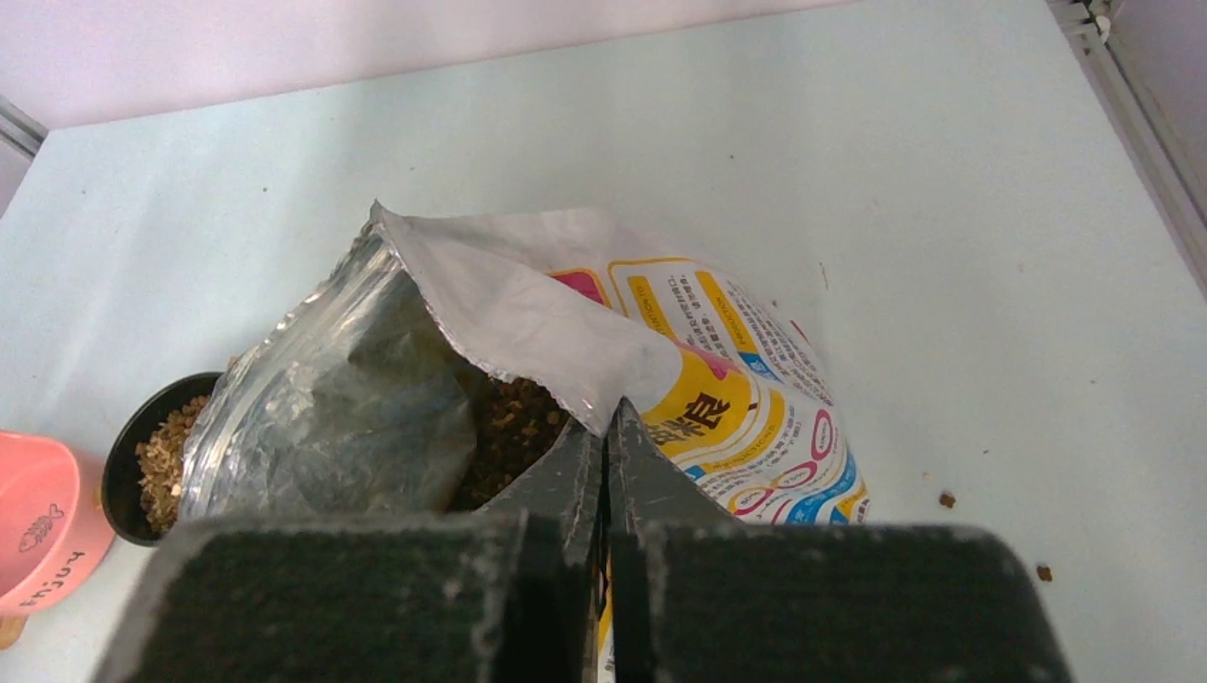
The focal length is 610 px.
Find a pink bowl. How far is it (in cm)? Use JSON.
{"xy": [56, 534], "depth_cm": 45.5}
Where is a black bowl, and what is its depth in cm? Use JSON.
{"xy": [118, 484], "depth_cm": 44.2}
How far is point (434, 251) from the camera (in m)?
0.182
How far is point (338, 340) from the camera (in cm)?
21.6
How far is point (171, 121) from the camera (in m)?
0.707
